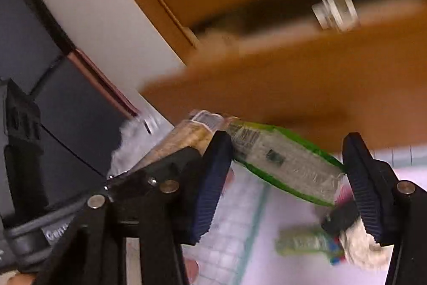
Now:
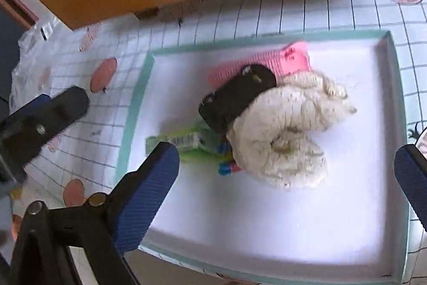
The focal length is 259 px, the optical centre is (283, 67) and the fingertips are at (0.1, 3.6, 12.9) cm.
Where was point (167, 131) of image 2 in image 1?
[286, 232]
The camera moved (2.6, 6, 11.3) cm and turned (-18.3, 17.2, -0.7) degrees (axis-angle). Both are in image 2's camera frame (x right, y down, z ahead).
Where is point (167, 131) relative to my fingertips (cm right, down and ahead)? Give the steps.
Same point in image 1: (286, 232)
Lens distortion: too large to triangulate
Depth by eye ≈ 27.4 cm
Right of the camera ≈ -13.5 cm
Down from the camera ≈ 7.5 cm
Offset = (right, down, depth) − fingertips = (-13.5, 7.5, 27.4) − (0.1, 3.6, 12.9) = (-13.6, 3.9, 14.5) cm
Between the fingers? no
